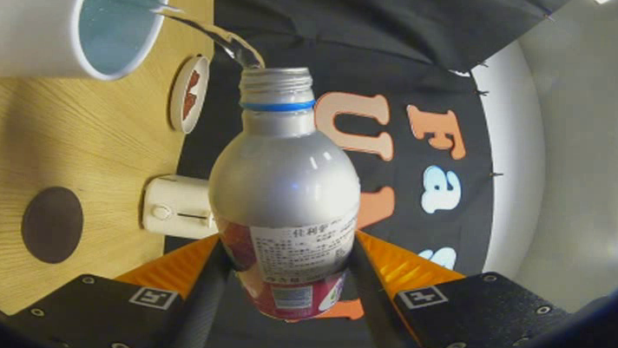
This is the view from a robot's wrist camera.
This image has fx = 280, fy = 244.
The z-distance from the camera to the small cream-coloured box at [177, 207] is 53.6 cm.
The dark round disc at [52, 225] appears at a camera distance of 18.7 cm.
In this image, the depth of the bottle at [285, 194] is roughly 9.7 cm.
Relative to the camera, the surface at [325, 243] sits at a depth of 11.1 cm.
